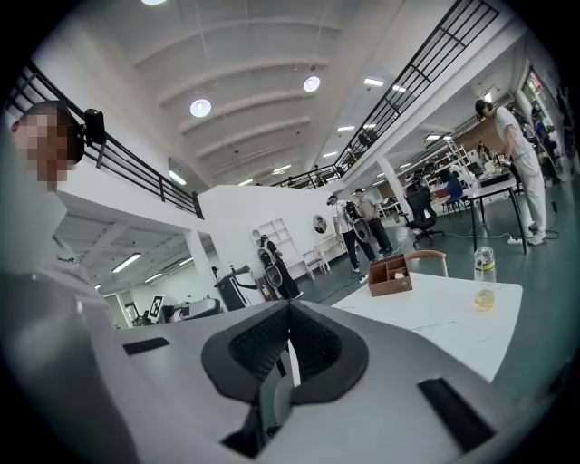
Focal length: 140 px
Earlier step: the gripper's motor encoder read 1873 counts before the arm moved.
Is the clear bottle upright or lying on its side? Upright
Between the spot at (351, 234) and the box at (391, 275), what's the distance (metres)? roughly 2.08 metres
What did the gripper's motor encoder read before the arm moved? 1873 counts
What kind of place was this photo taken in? It was taken in a large indoor workspace with a high ceiling and an upper level with railings.
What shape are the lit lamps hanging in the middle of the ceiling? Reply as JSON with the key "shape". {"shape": "round"}
